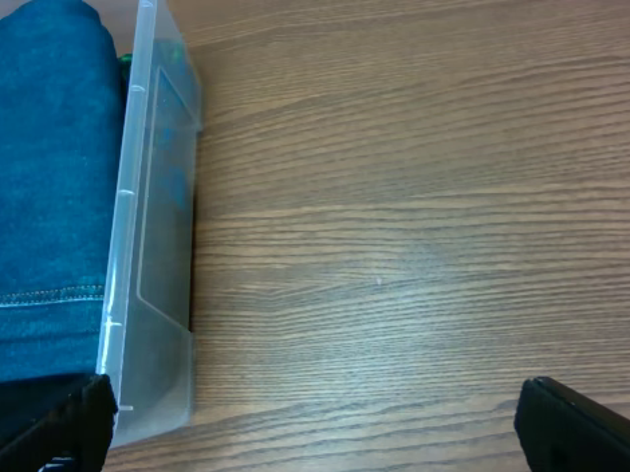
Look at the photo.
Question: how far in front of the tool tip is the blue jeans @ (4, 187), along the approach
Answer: Approximately 214 mm.

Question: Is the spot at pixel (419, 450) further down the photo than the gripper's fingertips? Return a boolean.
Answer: True.

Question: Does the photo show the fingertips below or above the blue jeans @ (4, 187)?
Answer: Below.

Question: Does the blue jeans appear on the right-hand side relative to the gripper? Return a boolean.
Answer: False

